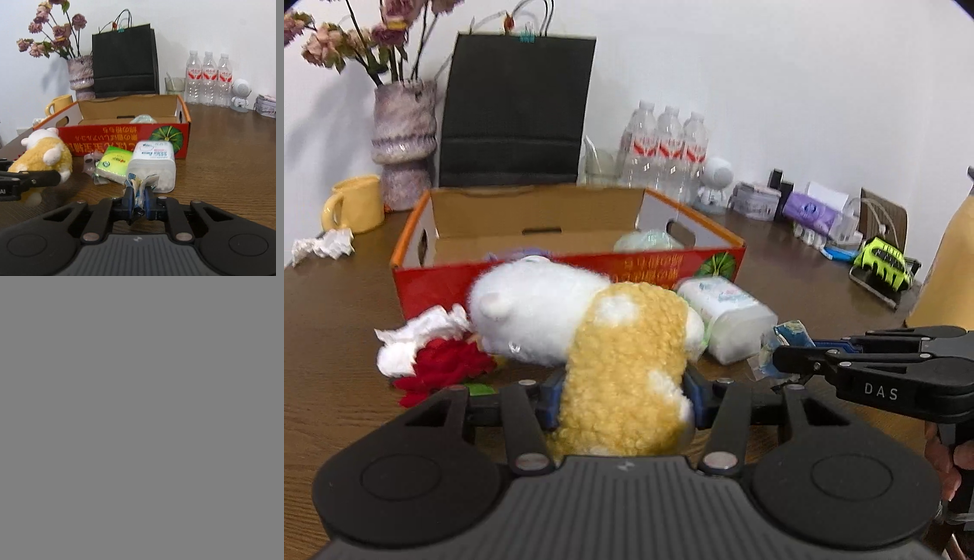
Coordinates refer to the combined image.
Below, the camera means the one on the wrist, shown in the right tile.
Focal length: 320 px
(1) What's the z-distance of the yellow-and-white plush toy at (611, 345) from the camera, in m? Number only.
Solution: 0.124
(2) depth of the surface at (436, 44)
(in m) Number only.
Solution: 0.423
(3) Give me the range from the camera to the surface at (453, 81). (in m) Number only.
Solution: 0.406
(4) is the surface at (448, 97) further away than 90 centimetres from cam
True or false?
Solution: false
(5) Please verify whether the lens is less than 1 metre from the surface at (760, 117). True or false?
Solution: true
